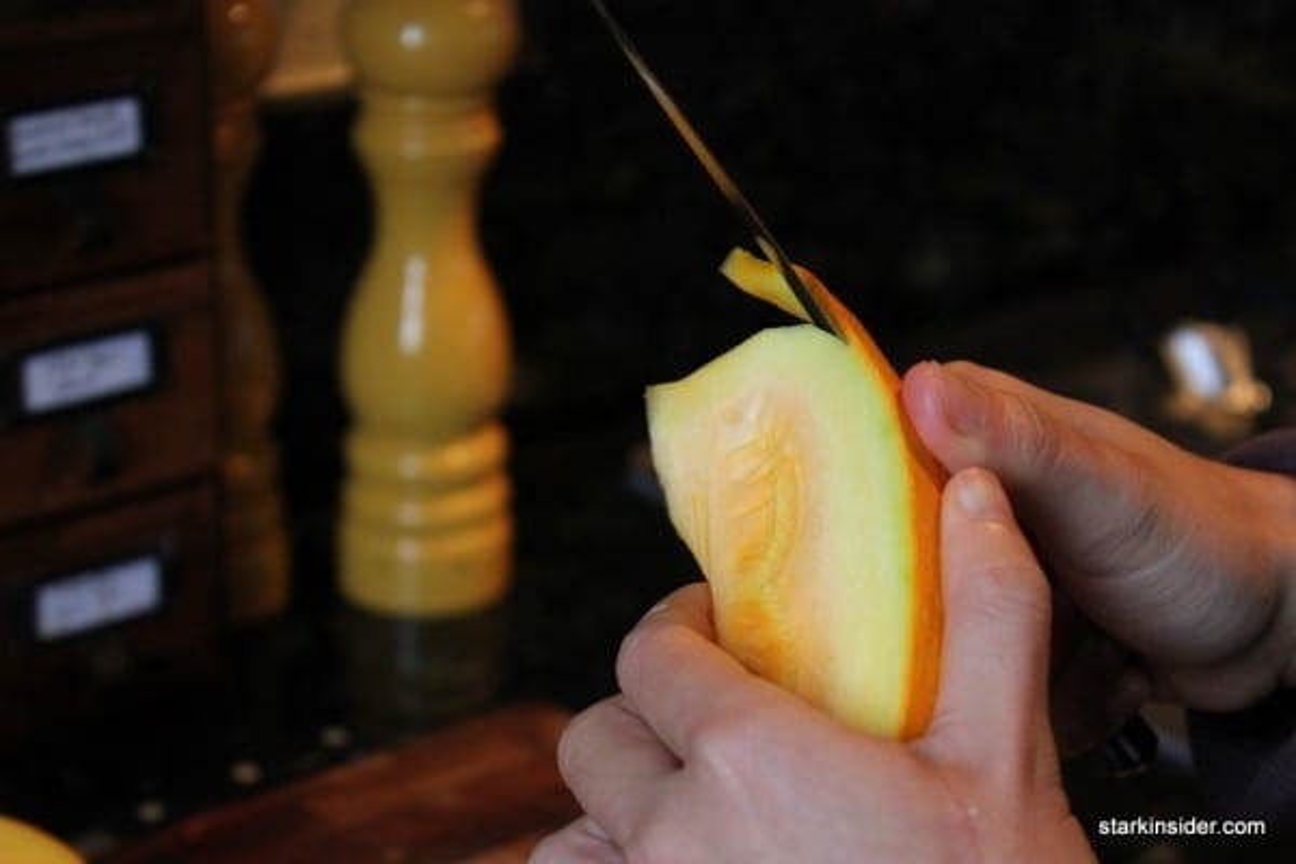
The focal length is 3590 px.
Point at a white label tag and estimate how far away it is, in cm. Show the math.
Position in the image: (87, 372)
Endpoints: (22, 389), (152, 353)
Size in the image = sqrt((152 - 22)^2 + (389 - 353)^2) = 135 px
Actual size: about 5.2 cm
Depth = focal length * actual size / size in the image = 3590 * 5.2 / 135 = 138.3 cm
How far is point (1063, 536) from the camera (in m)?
1.111
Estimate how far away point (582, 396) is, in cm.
179.0
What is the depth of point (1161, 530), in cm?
112.0
